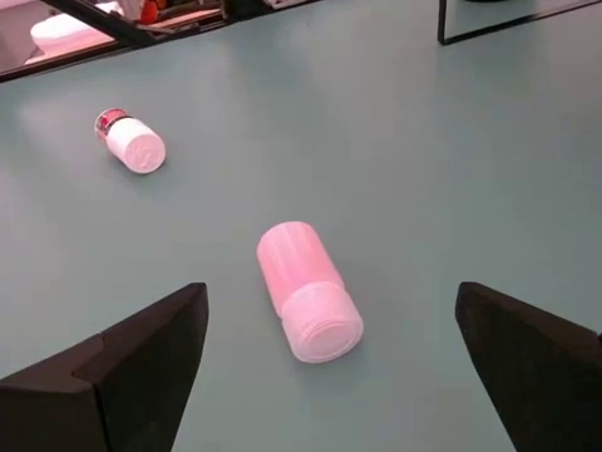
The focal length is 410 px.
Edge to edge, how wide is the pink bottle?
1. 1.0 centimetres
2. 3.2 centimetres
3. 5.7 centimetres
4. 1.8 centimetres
2.

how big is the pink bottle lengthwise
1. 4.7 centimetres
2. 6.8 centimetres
2.

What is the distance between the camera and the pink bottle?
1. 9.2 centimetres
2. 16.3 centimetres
2.

